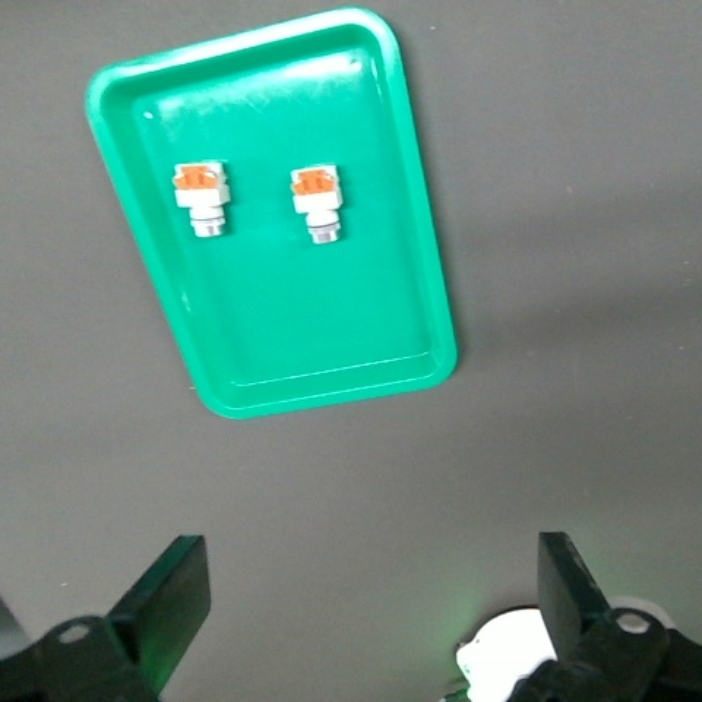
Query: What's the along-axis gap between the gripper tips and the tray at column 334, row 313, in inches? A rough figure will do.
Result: 16 in
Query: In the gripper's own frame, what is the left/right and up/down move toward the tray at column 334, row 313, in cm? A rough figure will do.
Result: left by 7 cm and up by 7 cm
